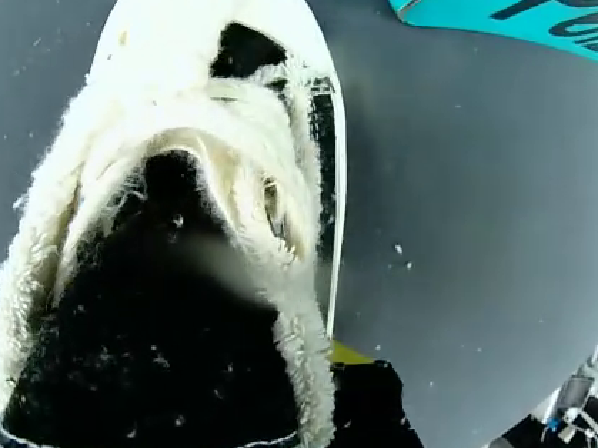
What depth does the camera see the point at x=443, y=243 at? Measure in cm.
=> Around 15.3 centimeters
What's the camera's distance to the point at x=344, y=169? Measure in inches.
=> Around 5.3 inches
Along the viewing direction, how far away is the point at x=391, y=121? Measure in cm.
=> Around 13.7 centimeters
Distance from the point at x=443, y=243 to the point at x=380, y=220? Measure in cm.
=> Around 4.3 centimeters
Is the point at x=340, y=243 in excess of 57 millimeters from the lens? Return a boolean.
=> True
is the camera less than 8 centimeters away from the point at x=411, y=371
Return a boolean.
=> False
